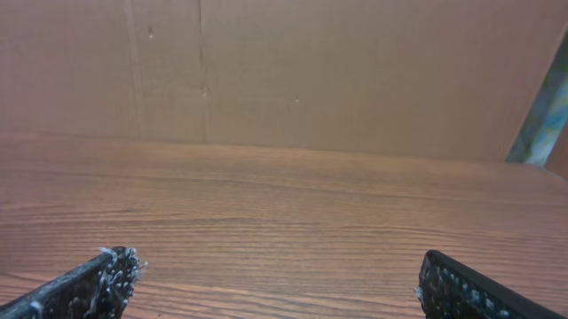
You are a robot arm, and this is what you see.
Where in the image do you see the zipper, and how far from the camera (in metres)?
I can't see the zipper here.
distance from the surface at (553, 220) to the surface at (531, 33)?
approx. 0.338 meters
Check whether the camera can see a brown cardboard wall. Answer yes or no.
yes
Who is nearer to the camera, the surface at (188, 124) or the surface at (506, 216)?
the surface at (506, 216)
